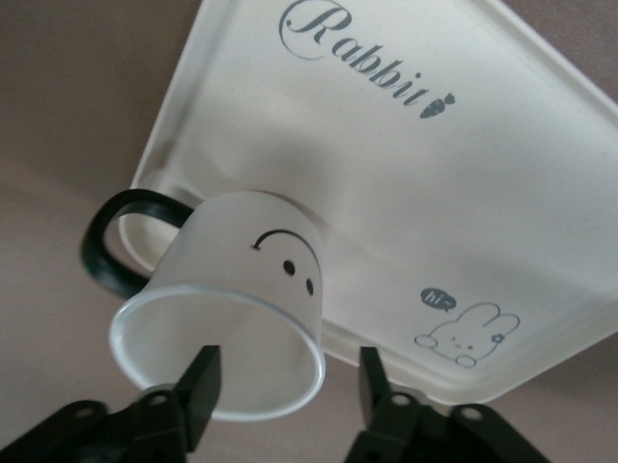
To grab the white smiley cup located at (247, 270), do I steer left or right? -> Left.
Tell me the distance from the camera to the white smiley cup located at (247, 270). -> 152 mm.
Please tell me how far I should go up or down in the gripper frame to center on the white smiley cup located at (247, 270). -> 49 mm up.
